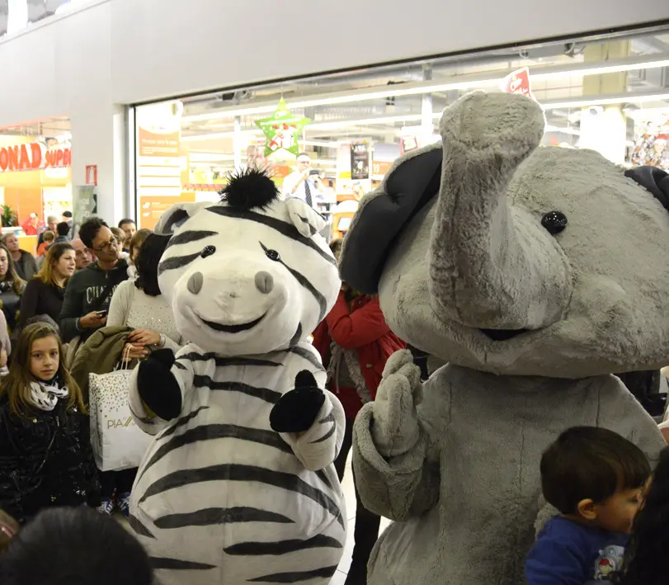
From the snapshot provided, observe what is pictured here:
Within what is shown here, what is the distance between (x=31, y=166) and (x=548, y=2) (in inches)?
345

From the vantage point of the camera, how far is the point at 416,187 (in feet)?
4.52

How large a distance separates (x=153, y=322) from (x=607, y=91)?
162 inches

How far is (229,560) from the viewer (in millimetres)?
1921

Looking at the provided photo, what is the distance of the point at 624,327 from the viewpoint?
49.1 inches

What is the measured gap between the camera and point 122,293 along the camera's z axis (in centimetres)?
299

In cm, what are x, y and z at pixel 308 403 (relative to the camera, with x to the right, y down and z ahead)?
(-6, 28, 183)

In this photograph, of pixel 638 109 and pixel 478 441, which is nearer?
pixel 478 441

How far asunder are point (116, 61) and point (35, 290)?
158 inches

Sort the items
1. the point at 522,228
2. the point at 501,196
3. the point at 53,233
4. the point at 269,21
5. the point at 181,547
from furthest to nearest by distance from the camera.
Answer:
the point at 53,233 > the point at 269,21 > the point at 181,547 > the point at 522,228 > the point at 501,196

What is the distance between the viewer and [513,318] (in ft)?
3.77

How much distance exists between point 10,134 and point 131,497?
1055 centimetres

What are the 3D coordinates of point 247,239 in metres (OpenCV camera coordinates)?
(-0.24, -0.15, 2.05)

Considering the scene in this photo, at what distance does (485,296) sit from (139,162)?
6.97 metres

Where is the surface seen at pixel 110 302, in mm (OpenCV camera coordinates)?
(-1040, 46, 3416)

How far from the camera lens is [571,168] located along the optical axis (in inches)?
55.1

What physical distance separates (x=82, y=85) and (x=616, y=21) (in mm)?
5984

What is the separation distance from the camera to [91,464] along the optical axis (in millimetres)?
3105

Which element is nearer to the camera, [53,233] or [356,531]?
[356,531]

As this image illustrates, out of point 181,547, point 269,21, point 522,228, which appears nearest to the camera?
point 522,228

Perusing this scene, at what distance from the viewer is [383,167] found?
7.48 meters

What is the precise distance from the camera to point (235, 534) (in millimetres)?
1917

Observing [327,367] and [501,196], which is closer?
[501,196]
